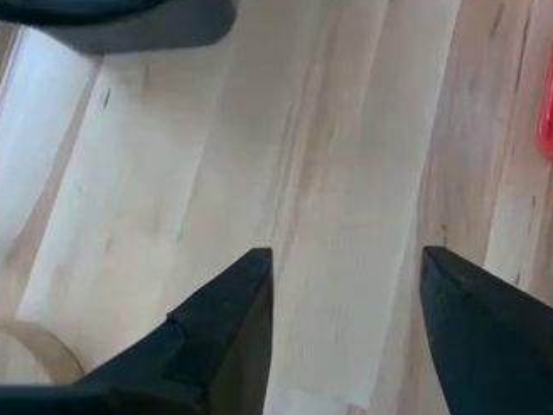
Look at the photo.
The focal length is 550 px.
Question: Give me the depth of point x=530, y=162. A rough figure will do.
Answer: Somewhere near 31 cm.

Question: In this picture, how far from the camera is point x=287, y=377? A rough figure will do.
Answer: The camera is 32 cm from point x=287, y=377.

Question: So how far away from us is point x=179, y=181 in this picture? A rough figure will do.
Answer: Close to 35 cm.

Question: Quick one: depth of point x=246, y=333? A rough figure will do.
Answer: About 8 cm from the camera.

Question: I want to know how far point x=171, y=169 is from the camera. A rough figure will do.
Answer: It's about 35 cm away.

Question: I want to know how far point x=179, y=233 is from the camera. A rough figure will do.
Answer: Somewhere near 34 cm.

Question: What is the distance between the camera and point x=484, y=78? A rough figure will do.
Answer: It's roughly 32 cm from the lens.

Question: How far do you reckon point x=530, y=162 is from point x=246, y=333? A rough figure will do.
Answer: It comes to 28 cm.

